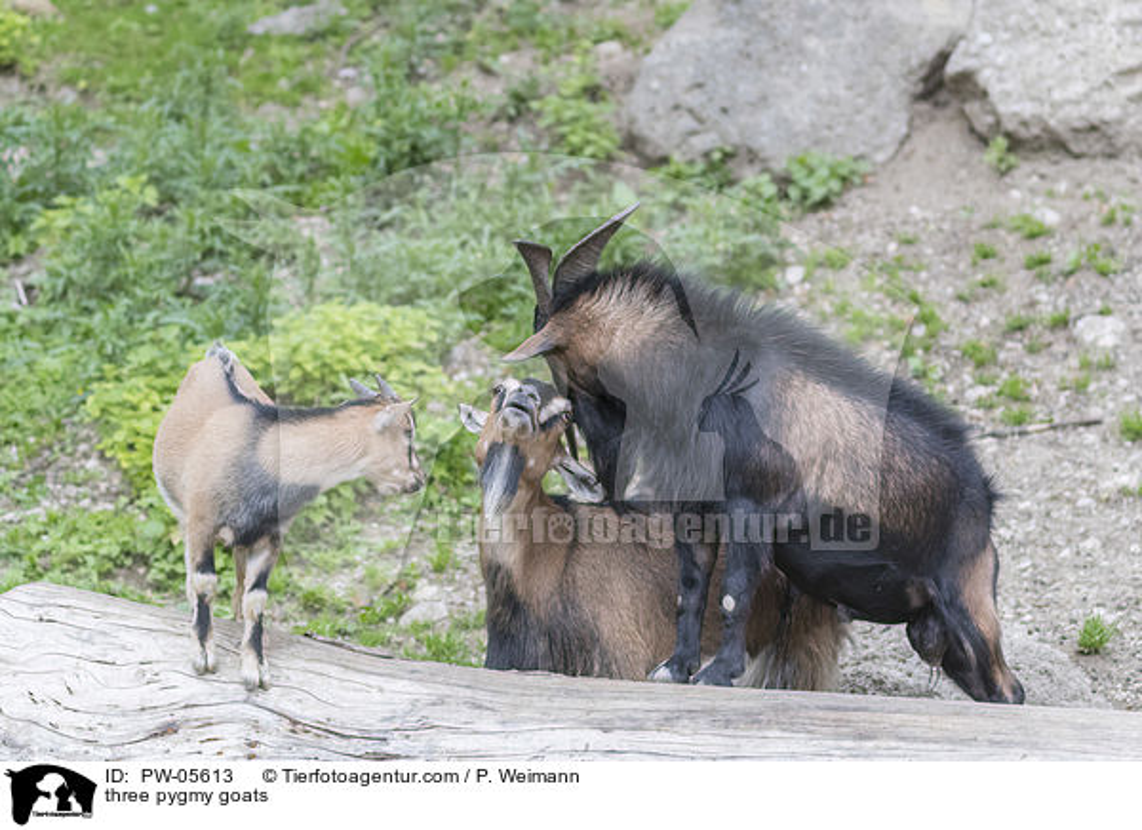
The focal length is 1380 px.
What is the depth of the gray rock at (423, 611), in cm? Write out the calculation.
Edge pixels: (399, 618), (448, 613)
Real span ≈ 25.1 cm
Apparent span = √((448 − 399)² + (618 − 613)²) = 49 px
Distance from the camera = focal length × real span ÷ apparent span = 1380 × 25.1 ÷ 49 = 706.9 cm
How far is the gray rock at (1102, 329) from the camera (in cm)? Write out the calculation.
Edge pixels: (1072, 330), (1124, 333)
Real span ≈ 33.4 cm
Apparent span = √((1124 − 1072)² + (333 − 330)²) = 52 px
Distance from the camera = focal length × real span ÷ apparent span = 1380 × 33.4 ÷ 52 = 886.4 cm
